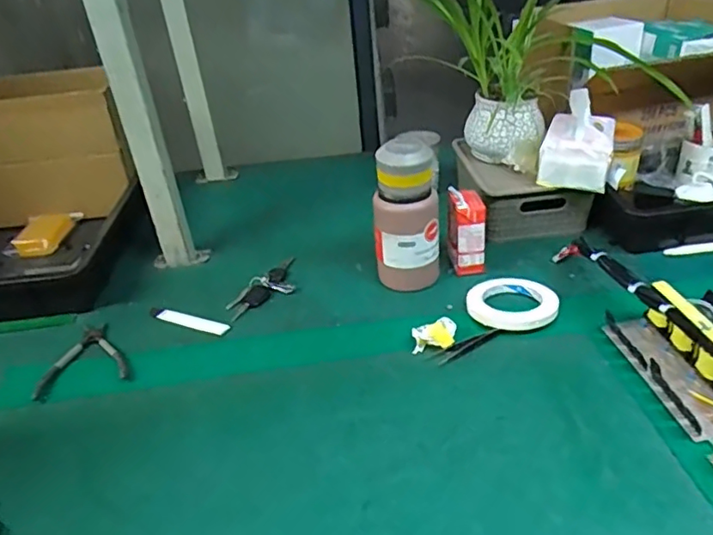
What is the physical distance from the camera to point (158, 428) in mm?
624

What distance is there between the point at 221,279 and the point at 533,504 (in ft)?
1.895

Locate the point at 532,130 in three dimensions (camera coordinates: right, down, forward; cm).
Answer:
(27.7, -21.6, 90.1)

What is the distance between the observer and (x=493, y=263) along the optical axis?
0.824 meters

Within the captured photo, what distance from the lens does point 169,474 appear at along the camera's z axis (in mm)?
571

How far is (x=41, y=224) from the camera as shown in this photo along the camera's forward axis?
3.086 feet

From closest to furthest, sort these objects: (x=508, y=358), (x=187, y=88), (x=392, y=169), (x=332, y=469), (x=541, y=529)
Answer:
(x=541, y=529)
(x=332, y=469)
(x=508, y=358)
(x=392, y=169)
(x=187, y=88)

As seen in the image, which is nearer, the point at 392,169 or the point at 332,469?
the point at 332,469

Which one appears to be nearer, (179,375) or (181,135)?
(179,375)

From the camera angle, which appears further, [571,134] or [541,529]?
[571,134]

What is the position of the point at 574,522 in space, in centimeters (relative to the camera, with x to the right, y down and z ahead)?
(18.7, 21.8, 49.0)

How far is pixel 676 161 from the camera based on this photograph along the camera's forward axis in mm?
969

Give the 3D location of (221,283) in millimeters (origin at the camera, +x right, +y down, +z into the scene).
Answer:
(-214, 25, 905)

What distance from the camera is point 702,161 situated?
0.919m

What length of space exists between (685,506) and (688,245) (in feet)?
1.471

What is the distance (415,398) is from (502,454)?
0.113 metres

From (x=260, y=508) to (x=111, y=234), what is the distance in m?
0.543

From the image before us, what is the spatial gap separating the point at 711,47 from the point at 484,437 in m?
0.816

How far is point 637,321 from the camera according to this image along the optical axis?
2.258 feet

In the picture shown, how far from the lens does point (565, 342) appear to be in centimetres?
68.4

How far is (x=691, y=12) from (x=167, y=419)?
119.2 cm

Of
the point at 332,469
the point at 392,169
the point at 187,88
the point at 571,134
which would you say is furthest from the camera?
the point at 187,88

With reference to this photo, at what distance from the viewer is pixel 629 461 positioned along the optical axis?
0.536 meters
